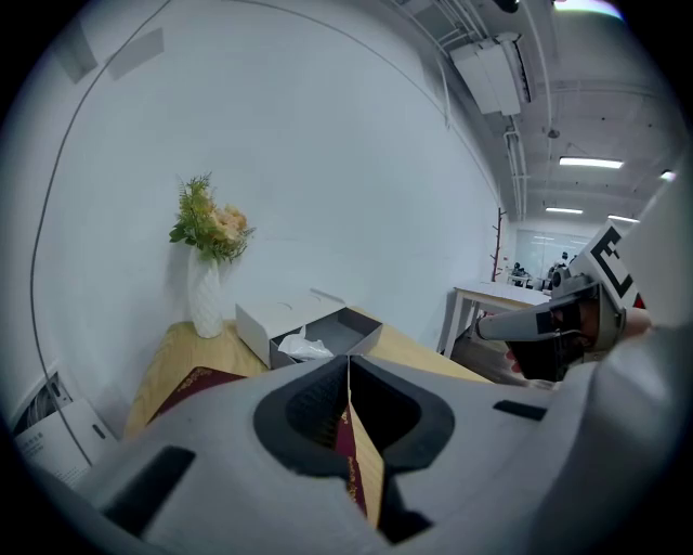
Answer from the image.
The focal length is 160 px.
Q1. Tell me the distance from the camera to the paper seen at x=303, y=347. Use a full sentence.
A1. From where the picture was taken, the paper seen at x=303, y=347 is about 0.248 metres away.

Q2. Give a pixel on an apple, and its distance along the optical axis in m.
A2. This photo doesn't show any apple.

